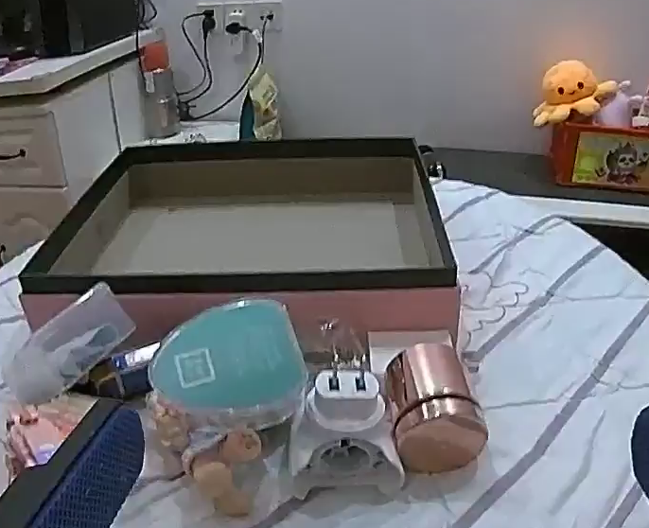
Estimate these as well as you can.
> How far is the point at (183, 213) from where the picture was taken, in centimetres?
52.6 cm
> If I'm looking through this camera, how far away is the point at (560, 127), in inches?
49.3 in
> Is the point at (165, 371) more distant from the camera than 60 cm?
No
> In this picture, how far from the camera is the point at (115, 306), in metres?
0.300 m
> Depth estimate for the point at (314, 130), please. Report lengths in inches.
62.4 in
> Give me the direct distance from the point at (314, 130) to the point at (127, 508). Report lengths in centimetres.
141.5 cm
